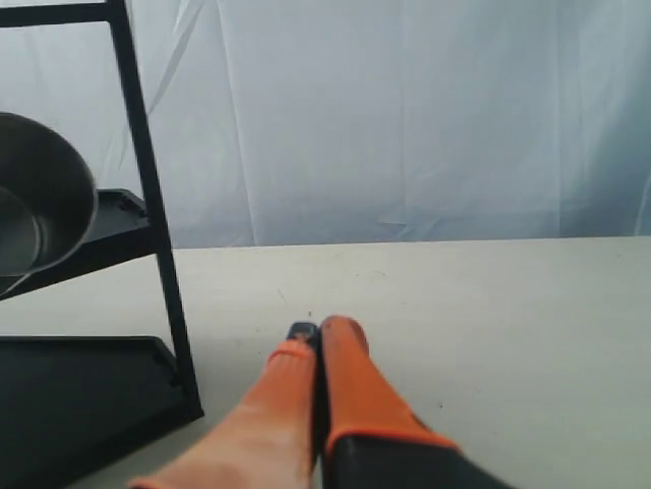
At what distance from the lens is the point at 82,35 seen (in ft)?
2.464

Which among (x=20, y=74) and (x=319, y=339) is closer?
(x=319, y=339)

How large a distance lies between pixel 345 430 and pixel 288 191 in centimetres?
72.4

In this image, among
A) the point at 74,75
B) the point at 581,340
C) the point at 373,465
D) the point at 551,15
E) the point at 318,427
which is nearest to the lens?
the point at 373,465

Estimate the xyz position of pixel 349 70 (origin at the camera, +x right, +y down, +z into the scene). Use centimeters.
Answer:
(3.5, -21.3, 70.8)

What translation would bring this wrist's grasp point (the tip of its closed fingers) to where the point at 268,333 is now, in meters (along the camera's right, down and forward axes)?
(-0.059, 0.085, 0.409)

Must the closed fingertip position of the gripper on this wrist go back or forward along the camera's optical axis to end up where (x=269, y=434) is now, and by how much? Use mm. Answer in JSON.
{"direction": "back", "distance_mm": 50}

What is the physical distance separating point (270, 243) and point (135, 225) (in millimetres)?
478

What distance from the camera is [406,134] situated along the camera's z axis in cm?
73.2

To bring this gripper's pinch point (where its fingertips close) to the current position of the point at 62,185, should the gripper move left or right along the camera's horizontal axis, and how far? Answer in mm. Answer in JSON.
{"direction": "left", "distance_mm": 143}

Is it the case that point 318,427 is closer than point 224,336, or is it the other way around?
point 318,427

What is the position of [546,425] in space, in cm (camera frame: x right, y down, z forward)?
(16.8, 15.3, 38.3)

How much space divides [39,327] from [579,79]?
2.440ft

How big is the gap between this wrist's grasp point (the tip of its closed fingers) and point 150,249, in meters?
0.267

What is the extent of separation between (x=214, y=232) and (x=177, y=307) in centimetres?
45.7

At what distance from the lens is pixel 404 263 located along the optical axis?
2.115ft

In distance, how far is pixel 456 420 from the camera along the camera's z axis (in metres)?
0.396

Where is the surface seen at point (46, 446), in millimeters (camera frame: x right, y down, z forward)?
(-221, 179, 403)

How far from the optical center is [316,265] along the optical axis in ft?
2.170

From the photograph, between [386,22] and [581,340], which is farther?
[386,22]

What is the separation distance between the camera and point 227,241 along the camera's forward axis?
33.05 inches

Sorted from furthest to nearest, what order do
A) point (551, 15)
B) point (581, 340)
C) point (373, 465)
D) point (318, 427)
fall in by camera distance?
point (551, 15)
point (581, 340)
point (318, 427)
point (373, 465)

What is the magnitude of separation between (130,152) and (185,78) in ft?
0.513

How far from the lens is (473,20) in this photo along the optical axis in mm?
664

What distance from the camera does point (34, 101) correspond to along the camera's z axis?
2.628 feet

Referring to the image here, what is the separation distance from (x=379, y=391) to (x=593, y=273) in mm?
580

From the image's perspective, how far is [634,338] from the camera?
46.9 cm
